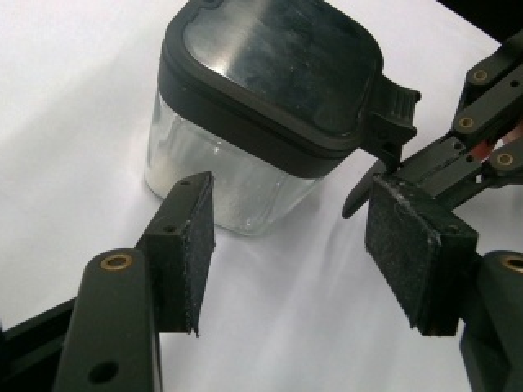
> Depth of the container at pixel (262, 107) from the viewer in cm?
11.2
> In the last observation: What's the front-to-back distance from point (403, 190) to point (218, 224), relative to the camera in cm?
8.7
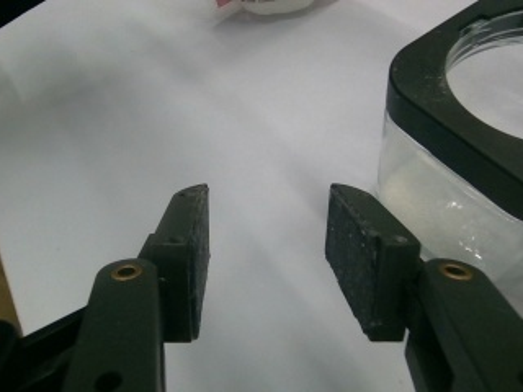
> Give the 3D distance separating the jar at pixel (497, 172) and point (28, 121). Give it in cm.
33.3
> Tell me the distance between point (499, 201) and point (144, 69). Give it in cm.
27.0
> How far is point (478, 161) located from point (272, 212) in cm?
10.9
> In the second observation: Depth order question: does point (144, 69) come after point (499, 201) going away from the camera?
Yes
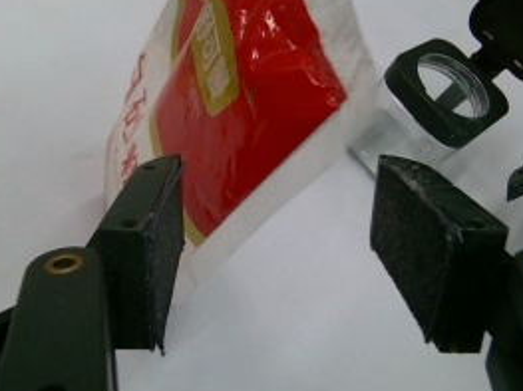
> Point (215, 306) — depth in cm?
25.2
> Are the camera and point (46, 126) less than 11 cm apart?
No
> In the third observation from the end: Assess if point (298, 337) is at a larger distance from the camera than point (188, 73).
Yes
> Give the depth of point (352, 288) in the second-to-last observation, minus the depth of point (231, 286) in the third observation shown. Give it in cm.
-17.2
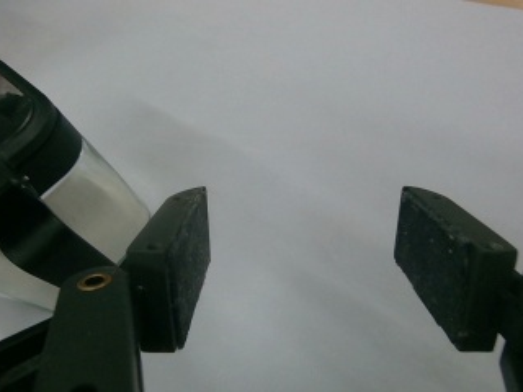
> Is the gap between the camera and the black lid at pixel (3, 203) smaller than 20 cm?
Yes
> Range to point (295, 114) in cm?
21.1
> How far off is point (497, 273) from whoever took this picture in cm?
6.7
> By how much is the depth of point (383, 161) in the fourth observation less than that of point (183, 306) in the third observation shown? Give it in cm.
6.7
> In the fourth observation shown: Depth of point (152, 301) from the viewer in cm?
7.0
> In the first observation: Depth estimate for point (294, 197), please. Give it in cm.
15.3
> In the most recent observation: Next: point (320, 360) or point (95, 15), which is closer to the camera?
point (320, 360)
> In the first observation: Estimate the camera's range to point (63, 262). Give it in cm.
14.6
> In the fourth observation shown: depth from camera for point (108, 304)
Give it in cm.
6.1
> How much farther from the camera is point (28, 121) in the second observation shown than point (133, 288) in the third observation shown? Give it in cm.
21.9
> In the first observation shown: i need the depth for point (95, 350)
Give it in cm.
4.9
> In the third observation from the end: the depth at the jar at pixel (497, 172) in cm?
9.7
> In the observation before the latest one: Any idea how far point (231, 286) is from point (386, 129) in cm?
15.6
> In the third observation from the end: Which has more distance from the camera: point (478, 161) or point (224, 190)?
point (224, 190)
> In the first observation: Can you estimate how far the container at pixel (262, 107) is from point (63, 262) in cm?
10.6
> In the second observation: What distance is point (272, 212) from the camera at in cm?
19.3
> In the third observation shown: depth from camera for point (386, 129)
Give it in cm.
31.0
